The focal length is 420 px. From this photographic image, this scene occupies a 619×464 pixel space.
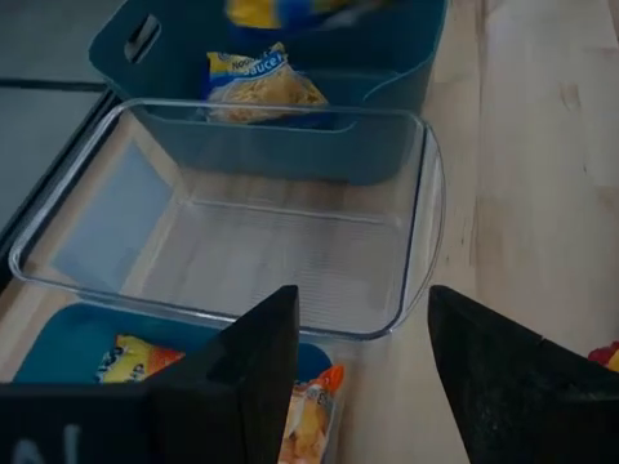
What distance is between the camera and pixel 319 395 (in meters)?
0.199

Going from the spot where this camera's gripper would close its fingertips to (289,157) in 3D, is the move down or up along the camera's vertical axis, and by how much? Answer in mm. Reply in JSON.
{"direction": "up", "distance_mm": 81}

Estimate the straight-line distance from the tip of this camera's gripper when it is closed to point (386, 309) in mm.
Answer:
200

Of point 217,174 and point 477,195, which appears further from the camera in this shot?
point 217,174

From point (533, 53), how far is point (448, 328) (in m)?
0.450

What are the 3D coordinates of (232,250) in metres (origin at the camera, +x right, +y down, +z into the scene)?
(-0.063, 0.016, 0.353)

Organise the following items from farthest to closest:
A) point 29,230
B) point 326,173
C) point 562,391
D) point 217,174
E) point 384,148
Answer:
point 217,174, point 326,173, point 384,148, point 29,230, point 562,391

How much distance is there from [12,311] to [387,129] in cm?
33.3

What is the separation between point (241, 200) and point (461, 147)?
0.205 metres

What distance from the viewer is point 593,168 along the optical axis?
33.8cm

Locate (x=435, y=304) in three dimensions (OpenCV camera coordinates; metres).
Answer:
(0.030, 0.018, 0.099)

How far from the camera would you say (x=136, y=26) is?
1.241ft

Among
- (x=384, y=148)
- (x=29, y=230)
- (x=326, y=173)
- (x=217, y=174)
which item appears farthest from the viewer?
(x=217, y=174)

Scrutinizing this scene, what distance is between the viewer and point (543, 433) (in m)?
0.058

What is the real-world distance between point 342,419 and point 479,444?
20.4 cm

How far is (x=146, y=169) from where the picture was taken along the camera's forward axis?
352mm

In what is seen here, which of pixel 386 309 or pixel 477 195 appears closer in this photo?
pixel 386 309

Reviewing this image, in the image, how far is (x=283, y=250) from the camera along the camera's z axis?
34.5cm

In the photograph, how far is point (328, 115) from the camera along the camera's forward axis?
0.970ft

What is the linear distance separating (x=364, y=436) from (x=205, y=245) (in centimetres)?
19.7

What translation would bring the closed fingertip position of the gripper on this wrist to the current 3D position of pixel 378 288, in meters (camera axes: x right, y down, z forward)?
(0.036, 0.022, 0.203)

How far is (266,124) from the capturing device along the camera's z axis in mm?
323

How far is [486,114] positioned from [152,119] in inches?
11.86

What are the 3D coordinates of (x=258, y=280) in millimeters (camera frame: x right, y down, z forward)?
(-40, 38, 333)

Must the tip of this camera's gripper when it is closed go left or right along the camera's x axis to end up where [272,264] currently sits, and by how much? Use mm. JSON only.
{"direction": "left", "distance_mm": 45}

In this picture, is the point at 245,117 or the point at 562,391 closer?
the point at 562,391

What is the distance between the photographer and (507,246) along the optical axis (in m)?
0.312
